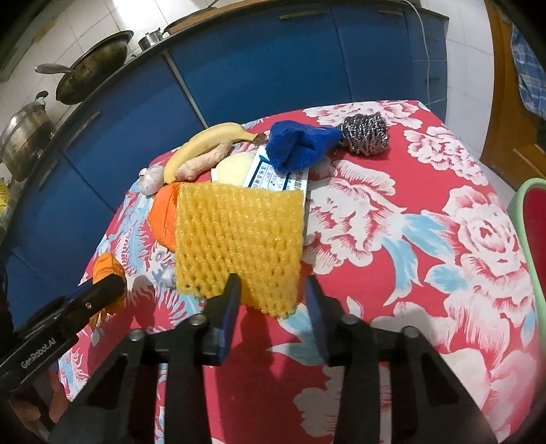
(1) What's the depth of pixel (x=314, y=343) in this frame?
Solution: 10.8 cm.
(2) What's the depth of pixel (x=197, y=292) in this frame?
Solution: 12.2 cm.
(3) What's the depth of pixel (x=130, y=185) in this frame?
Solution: 49.8 cm.
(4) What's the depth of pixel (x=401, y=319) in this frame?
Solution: 9.8 cm.
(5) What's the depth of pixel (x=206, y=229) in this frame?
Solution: 12.0 cm.
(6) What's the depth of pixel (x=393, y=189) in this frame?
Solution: 15.7 cm.
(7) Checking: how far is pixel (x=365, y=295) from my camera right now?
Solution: 11.6 cm.
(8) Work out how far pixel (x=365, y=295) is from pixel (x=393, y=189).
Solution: 9.7 cm.
